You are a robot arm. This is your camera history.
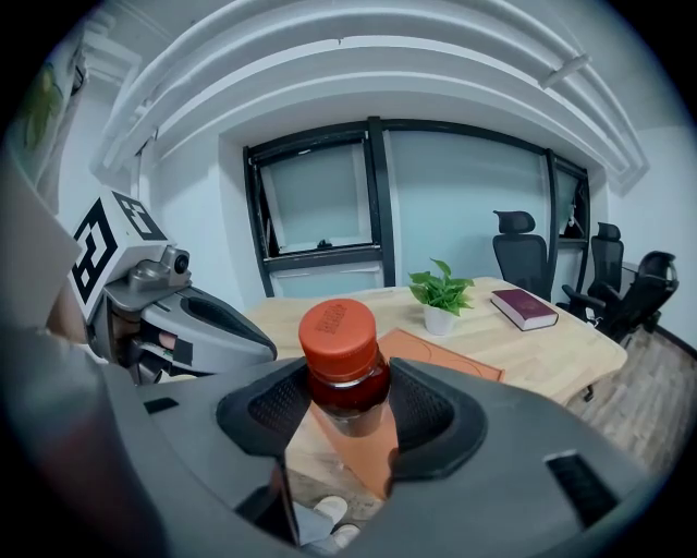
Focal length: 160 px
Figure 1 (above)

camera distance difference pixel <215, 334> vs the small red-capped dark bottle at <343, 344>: 2.8 centimeters.
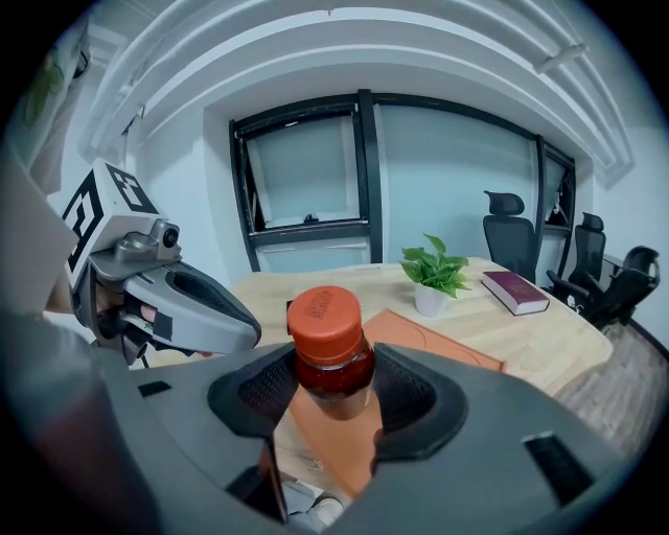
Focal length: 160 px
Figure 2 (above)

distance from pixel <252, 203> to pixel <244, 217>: 13.9 centimeters.
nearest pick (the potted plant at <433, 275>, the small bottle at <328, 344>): The small bottle.
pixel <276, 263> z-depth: 121.3 centimeters.
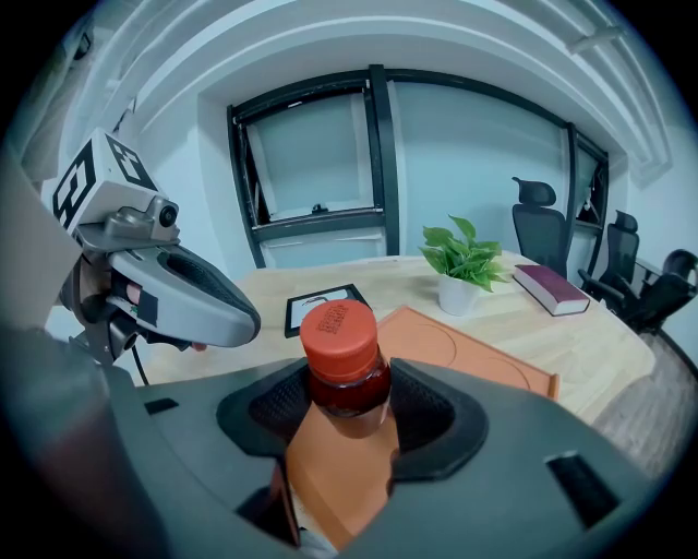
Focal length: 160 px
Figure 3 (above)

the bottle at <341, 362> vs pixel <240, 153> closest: The bottle at <341, 362>.
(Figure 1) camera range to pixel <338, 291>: 125.3 centimeters.
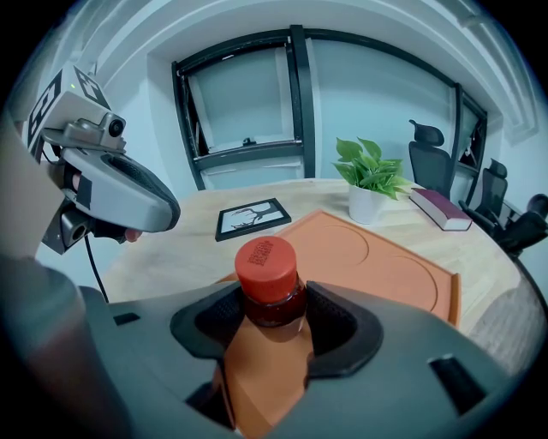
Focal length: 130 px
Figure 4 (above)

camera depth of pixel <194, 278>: 22.3 centimeters.
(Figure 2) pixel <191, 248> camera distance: 72.1 centimeters.
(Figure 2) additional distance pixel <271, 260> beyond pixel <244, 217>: 19.0 centimeters.
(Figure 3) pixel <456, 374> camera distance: 6.3 centimeters.
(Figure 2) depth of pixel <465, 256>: 107.0 centimeters.
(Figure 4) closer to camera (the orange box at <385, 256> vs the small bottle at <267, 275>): The small bottle.
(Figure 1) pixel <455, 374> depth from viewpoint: 6.9 centimeters.
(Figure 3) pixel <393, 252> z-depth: 97.7 centimeters.
